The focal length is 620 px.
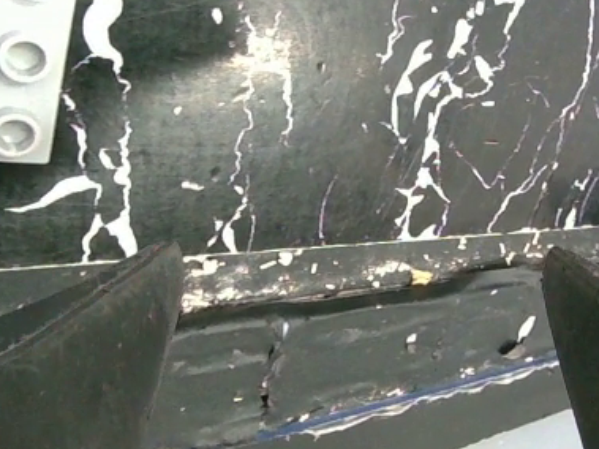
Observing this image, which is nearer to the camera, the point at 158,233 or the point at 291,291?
the point at 158,233

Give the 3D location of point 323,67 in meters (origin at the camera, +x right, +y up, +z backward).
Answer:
(0.008, 0.052, -0.202)

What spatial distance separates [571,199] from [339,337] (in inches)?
5.51

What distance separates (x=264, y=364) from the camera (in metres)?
0.27

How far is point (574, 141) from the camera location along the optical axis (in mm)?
283

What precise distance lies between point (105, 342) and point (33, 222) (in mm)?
85

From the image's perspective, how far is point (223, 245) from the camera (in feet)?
0.72

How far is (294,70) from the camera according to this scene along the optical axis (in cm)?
19.7

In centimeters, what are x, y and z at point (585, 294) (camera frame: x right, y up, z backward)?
(5.7, -1.4, -12.0)

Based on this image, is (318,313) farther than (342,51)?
Yes

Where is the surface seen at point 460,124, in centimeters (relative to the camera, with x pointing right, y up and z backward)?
(6.5, 4.0, -24.3)

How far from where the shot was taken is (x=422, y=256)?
0.942ft

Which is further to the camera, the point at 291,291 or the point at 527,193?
the point at 527,193

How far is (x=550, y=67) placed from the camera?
0.821 feet

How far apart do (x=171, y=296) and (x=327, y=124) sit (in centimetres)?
9.0

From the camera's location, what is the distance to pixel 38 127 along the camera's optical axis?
0.423 ft

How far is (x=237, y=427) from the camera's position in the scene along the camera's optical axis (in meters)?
0.28

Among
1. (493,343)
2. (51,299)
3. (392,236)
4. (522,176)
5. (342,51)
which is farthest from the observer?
(493,343)

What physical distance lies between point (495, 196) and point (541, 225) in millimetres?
45

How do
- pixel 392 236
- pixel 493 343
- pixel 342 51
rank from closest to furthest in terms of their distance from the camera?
pixel 342 51
pixel 392 236
pixel 493 343

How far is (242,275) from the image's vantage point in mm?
240

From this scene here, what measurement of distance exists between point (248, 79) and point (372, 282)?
0.12 metres

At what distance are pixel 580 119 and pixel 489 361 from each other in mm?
151
